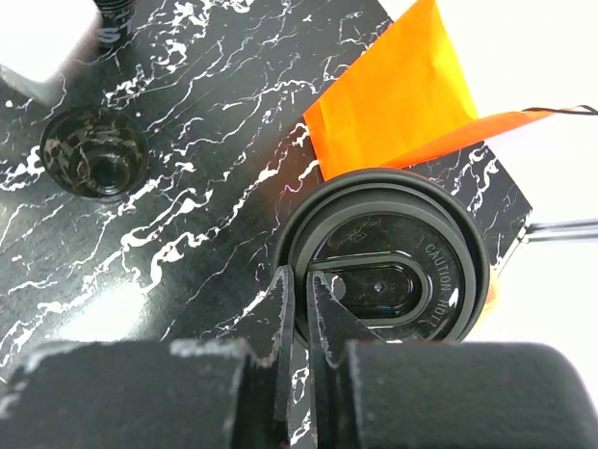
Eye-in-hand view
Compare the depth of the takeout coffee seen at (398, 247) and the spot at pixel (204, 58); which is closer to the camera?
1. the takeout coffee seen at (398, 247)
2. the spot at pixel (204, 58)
1.

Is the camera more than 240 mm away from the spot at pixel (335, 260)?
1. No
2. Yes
1.

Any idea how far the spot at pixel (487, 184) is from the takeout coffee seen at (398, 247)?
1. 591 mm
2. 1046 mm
1.

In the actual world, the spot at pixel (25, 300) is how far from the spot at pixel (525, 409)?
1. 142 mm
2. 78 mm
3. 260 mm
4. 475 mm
4.

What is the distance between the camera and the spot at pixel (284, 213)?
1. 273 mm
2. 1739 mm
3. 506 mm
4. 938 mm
3.

